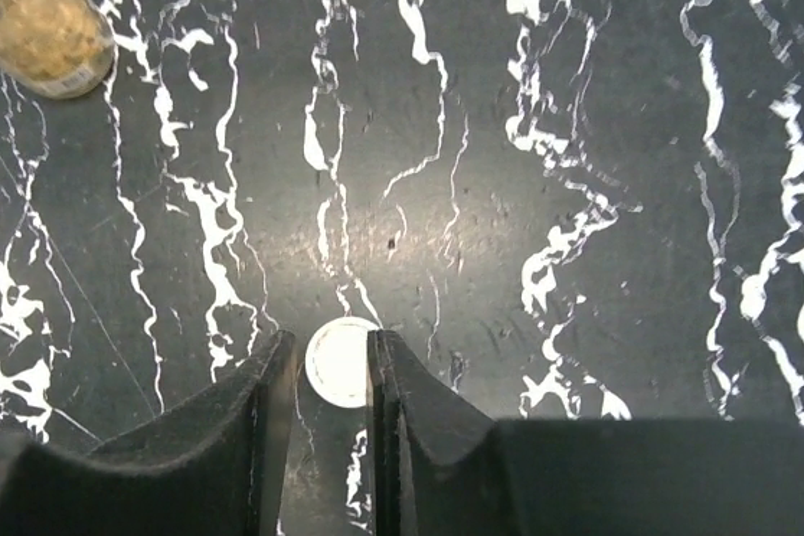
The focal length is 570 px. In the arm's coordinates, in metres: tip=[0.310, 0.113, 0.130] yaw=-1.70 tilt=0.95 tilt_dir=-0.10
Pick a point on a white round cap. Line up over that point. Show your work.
White round cap: at (336, 353)
Where the gripper would land: (346, 328)
Offset right in the image ≈ -0.005 m
Offset up in the image ≈ -0.012 m
Image right, in the arm's axes = (cos(yaw), sin(yaw)) = (cos(-1.70), sin(-1.70)) = (-0.129, -0.992)
Image up, in the arm's axes = (-sin(yaw), cos(yaw)) = (0.992, -0.129)
Move = offset right · image right + offset up · image up = -0.005 · (-0.129, -0.992) + (-0.012) · (0.992, -0.129) = (-0.011, 0.007) m
New position = tip + move = (0.310, 0.113) + (-0.011, 0.007) = (0.299, 0.120) m
Distance to move = √((-0.011)² + 0.007²) = 0.013 m
Lined up to begin with (within 0.02 m)? 0.013 < 0.02, so yes
